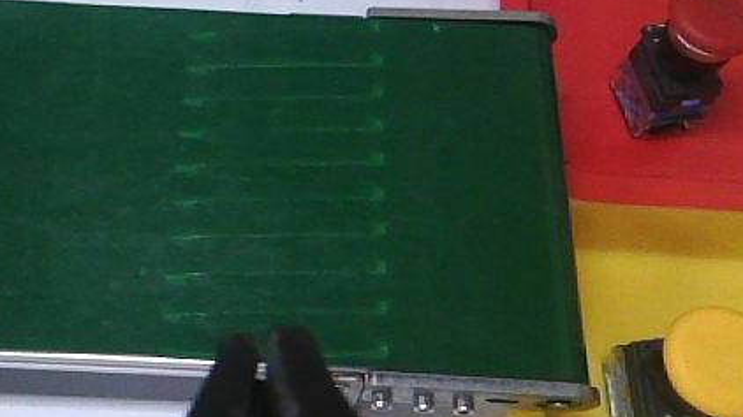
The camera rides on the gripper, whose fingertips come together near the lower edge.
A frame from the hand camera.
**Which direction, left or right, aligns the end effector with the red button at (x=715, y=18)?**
The red button at (x=715, y=18)? right.

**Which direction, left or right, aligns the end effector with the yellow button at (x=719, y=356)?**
The yellow button at (x=719, y=356)? right.

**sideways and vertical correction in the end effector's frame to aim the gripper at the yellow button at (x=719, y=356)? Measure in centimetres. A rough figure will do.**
It's 15 cm to the right and 9 cm down.

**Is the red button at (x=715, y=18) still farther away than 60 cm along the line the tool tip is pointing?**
no

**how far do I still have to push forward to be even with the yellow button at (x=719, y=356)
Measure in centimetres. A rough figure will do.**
Close to 16 cm.

